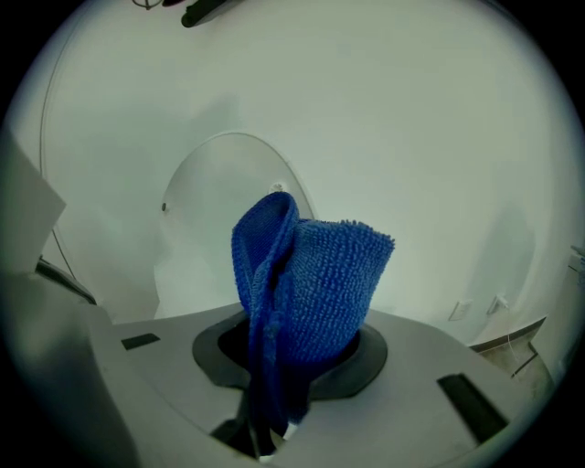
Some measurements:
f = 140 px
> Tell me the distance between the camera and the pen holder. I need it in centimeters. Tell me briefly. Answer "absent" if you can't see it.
absent
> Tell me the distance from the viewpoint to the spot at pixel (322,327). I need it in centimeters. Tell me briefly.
I'd say 4.4cm.
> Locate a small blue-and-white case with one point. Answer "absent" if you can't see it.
absent
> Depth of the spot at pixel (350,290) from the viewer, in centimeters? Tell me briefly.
Roughly 4.5cm.
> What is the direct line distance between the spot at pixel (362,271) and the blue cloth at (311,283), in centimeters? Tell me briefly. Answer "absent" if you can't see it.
approx 1.9cm
